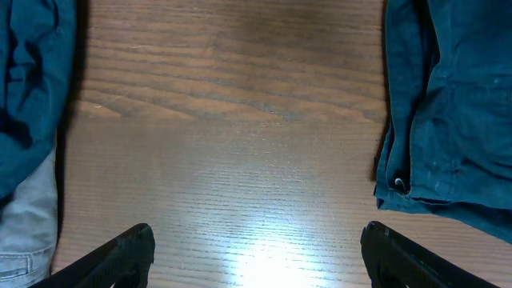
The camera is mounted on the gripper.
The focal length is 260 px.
Would you need to slide right to line up with the cloth seen at (29, 207)? Reply YES or NO.

NO

Left or right of the gripper: the navy garment seen at (445, 166)?

right

What's the forward offset of the navy garment seen at (445, 166) from the fingertips along the tool axis? No need to be exact.

144 mm

Report the distance the cloth seen at (29, 207) lies ahead of the fingertips along the gripper's heading. No need to be exact.

119 mm

